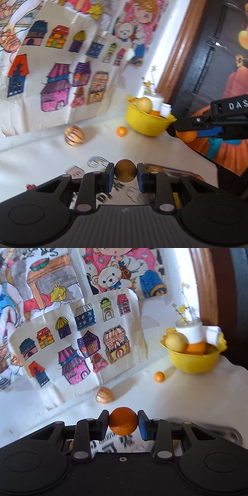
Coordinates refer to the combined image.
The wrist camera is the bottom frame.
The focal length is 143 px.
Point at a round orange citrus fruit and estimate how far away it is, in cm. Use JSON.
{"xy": [123, 423], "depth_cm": 12.9}
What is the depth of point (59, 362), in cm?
35.9
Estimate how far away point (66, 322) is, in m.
0.316
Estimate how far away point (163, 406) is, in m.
0.365
